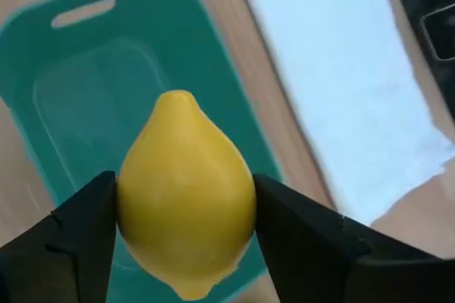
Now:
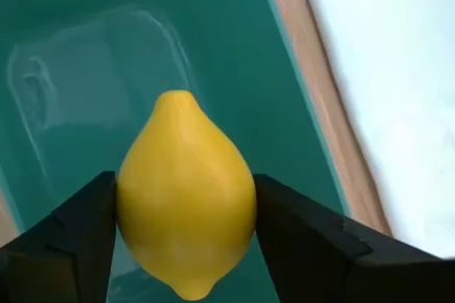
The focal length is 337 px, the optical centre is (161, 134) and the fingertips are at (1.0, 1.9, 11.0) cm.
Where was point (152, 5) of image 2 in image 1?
[137, 39]
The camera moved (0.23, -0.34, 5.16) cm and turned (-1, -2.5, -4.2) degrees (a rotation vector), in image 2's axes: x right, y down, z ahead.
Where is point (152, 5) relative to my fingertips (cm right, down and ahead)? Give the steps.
Same point in image 1: (137, 39)
Lens distortion: small
With the camera's turn undone = (137, 39) rotated by (1, 2.5, 4.2) degrees = (159, 32)
Disparity in y = 32 - 5 = 27 px
Pixels from centre = 32 - 134 = -102 px
Depth = (focal length * move down - pixels from centre * move ahead) / disparity = (337 * (-0.34) - (-102) * 5.16) / 27 = (-114.58 - (-526.32)) / 27 = 411.74 / 27 = 15.2 cm
Right of the camera = (x - centre x) * depth / focal length = (152 - 161) * 15.2 / 337 = -0.4 cm
Down from the camera = (y - centre y) * depth / focal length = (5 - 134) * 15.2 / 337 = -5.8 cm
Offset = (right, down, depth) - fingertips = (-0.4, -5.8, 15.2) - (1.0, 1.9, 11.0) = (-1.4, -7.7, 4.2) cm
Would closing now pinch that exact spot? no
